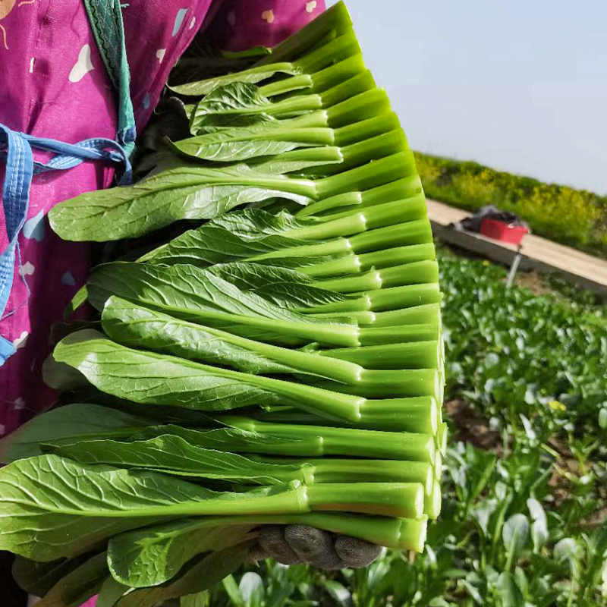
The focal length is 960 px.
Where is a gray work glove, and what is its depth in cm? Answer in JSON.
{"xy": [312, 548], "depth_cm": 62.2}
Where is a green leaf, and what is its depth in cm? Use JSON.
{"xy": [190, 380], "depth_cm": 66.5}
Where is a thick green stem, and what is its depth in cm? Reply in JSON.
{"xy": [288, 502], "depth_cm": 62.0}
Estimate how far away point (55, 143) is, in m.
0.663
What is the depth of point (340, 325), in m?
0.716
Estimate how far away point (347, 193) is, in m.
0.799
